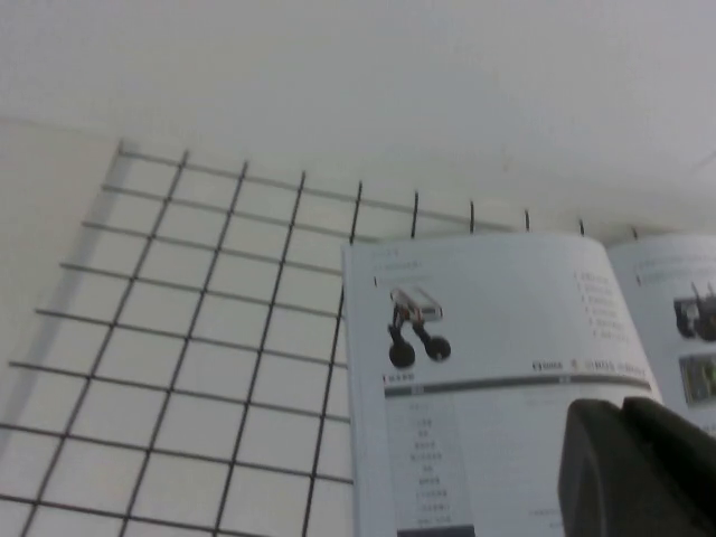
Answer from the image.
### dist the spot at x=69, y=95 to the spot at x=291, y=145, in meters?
Approx. 0.172 m.

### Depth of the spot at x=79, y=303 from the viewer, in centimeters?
Approx. 46.9 cm.

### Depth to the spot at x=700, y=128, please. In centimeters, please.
Approx. 50.6 cm.

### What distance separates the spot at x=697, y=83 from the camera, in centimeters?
Approx. 47.9 cm.

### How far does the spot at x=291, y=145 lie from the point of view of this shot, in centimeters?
Approx. 53.8 cm.

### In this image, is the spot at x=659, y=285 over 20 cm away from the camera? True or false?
True.

